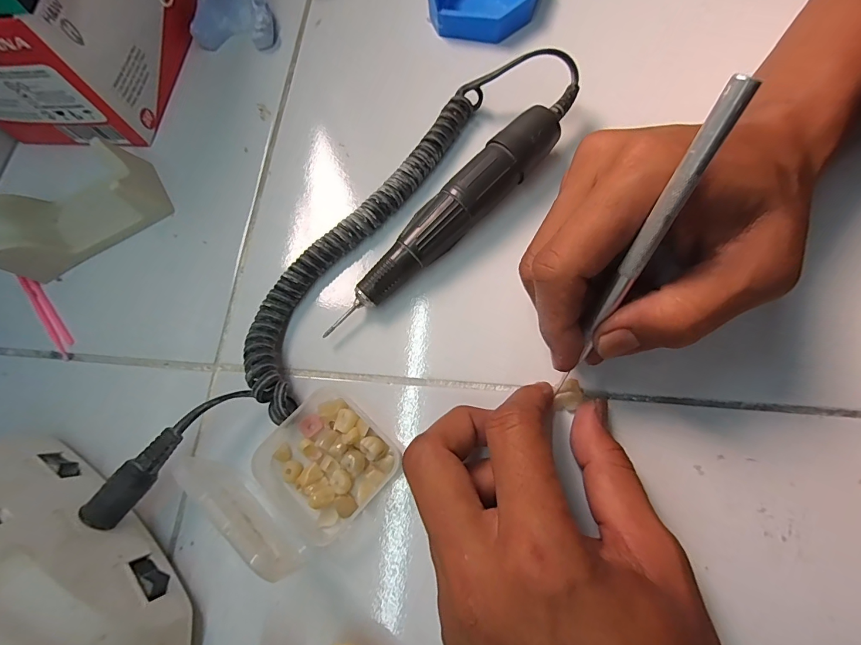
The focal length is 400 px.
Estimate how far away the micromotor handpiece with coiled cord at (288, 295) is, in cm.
21.2
